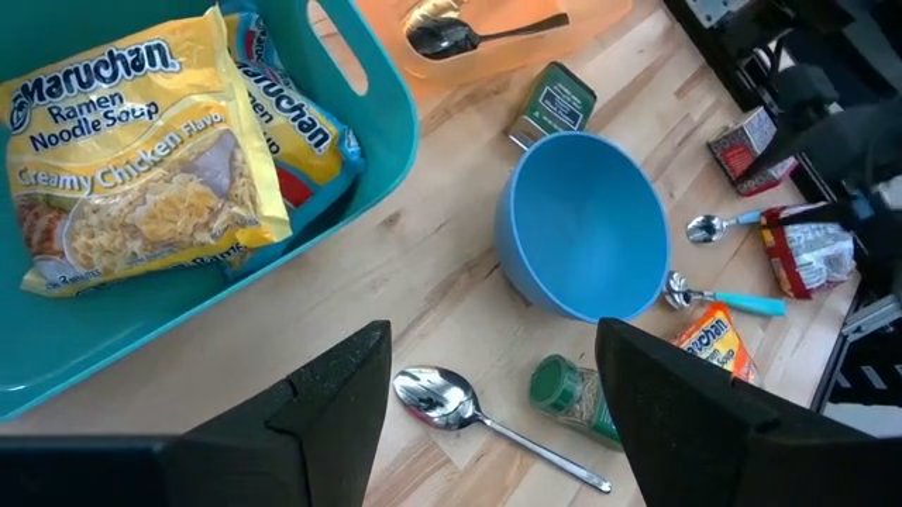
Q: Left of the end effector or right of it, where's the small packet at (709, 340)? Answer in JSON.
A: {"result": "right"}
Q: need the TCP aimed at the small packet at (709, 340), camera frame up or down? Answer in JSON.
A: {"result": "down"}
Q: In this wrist-cam shot, is the blue bowl at (581, 224) right of the fingers? Answer in JSON.
A: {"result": true}
Q: How far forward, along the gripper's axis, is the small packet at (709, 340) from the tips of the jaws, in meters? A rough figure will do. Answer in JSON.
A: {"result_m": 0.27}
